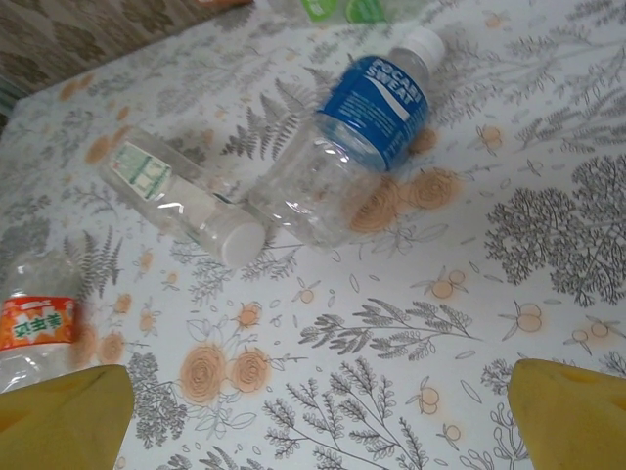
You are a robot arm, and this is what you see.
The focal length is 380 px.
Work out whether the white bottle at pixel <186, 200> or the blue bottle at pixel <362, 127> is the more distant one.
the white bottle
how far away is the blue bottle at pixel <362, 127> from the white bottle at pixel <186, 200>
approximately 0.139 metres
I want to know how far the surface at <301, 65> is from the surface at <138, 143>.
approximately 0.161 metres
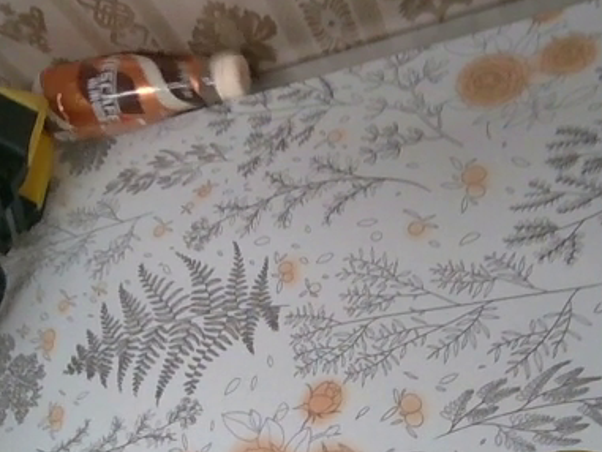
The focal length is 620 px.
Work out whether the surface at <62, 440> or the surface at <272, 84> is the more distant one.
the surface at <272, 84>
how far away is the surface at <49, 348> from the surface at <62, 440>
approximately 0.069 metres
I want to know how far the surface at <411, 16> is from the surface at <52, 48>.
approximately 0.268 metres
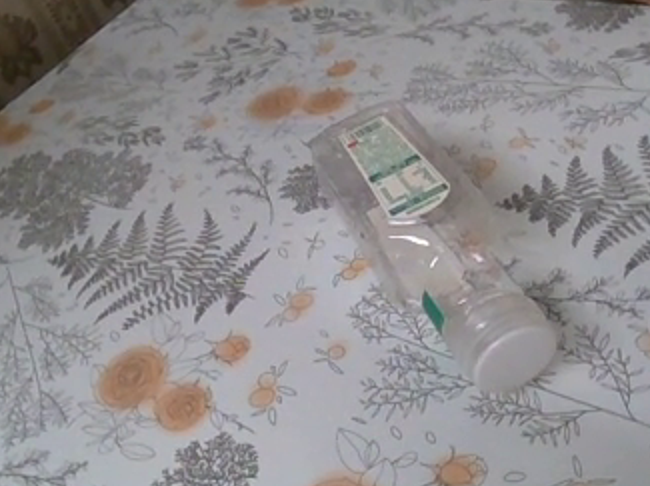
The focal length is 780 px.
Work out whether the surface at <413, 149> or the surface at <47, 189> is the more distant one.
the surface at <47, 189>
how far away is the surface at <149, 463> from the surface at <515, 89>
approximately 0.312 metres
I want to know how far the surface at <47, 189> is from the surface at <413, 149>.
approximately 0.313 metres
